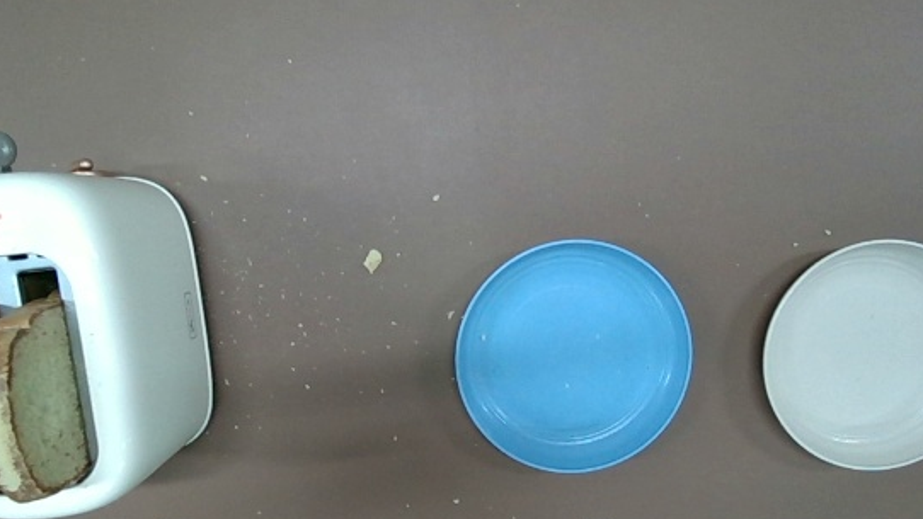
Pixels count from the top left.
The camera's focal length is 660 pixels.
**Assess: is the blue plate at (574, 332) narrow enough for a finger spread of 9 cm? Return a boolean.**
false

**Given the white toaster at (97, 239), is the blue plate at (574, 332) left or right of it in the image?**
right

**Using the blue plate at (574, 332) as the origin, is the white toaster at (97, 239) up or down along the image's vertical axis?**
up

